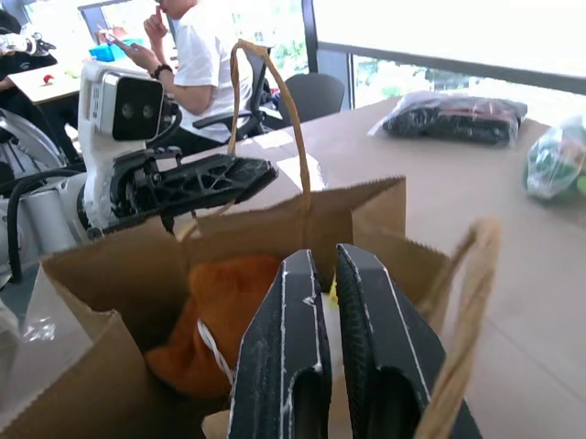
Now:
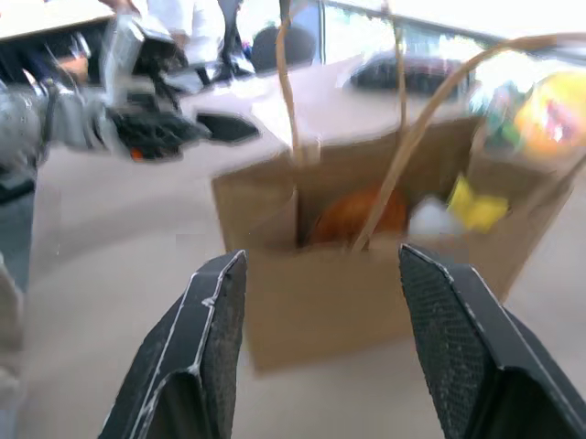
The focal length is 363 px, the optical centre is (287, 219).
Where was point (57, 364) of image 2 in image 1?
out of view
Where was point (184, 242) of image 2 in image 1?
hidden
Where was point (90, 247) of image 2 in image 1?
hidden
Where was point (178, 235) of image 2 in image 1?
hidden
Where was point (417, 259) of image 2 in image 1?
on the gripper
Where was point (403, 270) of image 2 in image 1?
on the gripper
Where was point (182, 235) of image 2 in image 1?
hidden
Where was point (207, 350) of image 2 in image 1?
on the gripper
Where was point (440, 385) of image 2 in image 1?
on the gripper
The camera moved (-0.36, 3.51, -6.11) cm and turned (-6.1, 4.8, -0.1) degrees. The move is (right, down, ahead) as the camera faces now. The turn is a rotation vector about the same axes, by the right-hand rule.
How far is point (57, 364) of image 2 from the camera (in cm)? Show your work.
Same point in image 1: out of view, so can't triangulate
Depth ≈ 30.7 cm
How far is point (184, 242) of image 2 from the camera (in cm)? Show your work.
Same point in image 1: hidden, so can't triangulate
Depth ≈ 40.8 cm
